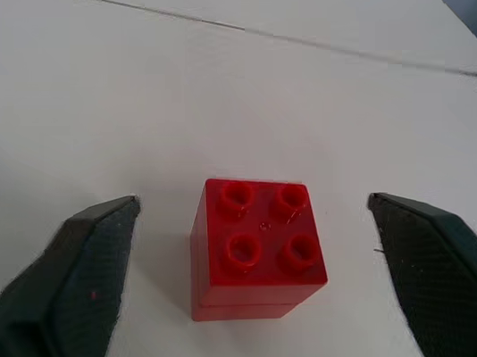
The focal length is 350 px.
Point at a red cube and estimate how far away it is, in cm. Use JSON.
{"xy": [257, 262], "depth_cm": 9.4}
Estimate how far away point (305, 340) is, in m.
0.116
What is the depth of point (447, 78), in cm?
25.0
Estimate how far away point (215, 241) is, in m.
0.097
